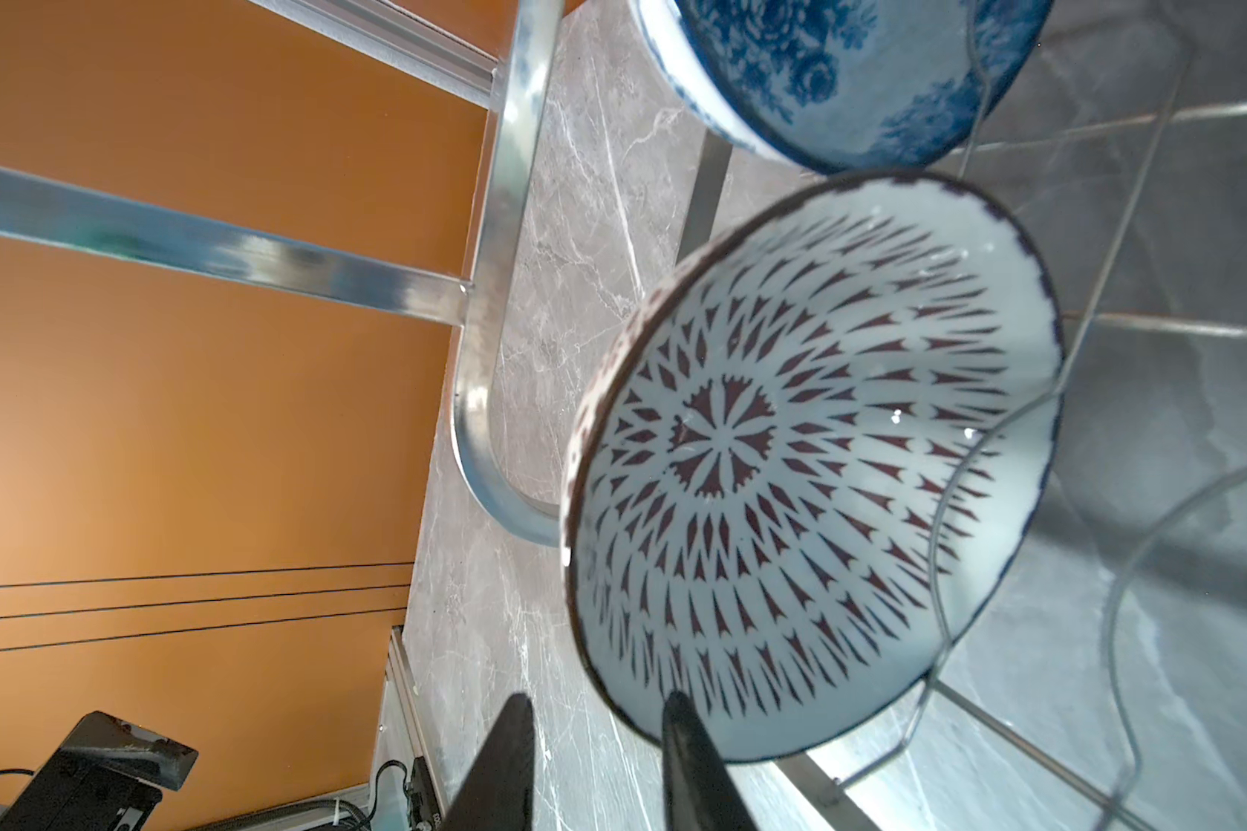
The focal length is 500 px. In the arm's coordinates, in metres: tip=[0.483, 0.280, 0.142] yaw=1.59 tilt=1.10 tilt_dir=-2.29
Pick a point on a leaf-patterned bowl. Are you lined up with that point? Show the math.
Leaf-patterned bowl: pixel (803, 379)
Where the gripper would land if lowered vertically: (649, 708)
Offset right in the picture ≈ 0.007 m
Offset up in the picture ≈ 0.072 m
Picture right, in the arm's axes = (cos(yaw), sin(yaw)) = (cos(1.59), sin(1.59)) = (-0.019, 1.000)
Picture up, in the arm's axes = (-sin(yaw), cos(yaw)) = (-1.000, -0.019)
Move = offset right × picture right + offset up × picture up = 0.007 × (-0.019, 1.000) + 0.072 × (-1.000, -0.019) = (-0.072, 0.006) m
Target = tip + move = (0.483, 0.280) + (-0.072, 0.006) = (0.411, 0.286) m
Distance to move = √((-0.072)² + 0.006²) = 0.072 m
Lined up (within 0.02 m)? 0.072 ≥ 0.02, so no
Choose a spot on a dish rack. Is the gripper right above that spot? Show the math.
Dish rack: pixel (249, 258)
Where the gripper would land if lowered vertically: (649, 708)
Offset right in the picture ≈ -0.048 m
Offset up in the picture ≈ 0.089 m
Picture right, in the arm's axes = (cos(yaw), sin(yaw)) = (cos(1.59), sin(1.59)) = (-0.019, 1.000)
Picture up, in the arm's axes = (-sin(yaw), cos(yaw)) = (-1.000, -0.019)
Move = offset right × picture right + offset up × picture up = -0.048 × (-0.019, 1.000) + 0.089 × (-1.000, -0.019) = (-0.088, -0.050) m
Target = tip + move = (0.483, 0.280) + (-0.088, -0.050) = (0.395, 0.230) m
Distance to move = √((-0.088)² + (-0.050)²) = 0.101 m
Lined up (within 0.02 m)? 0.101 ≥ 0.02, so no
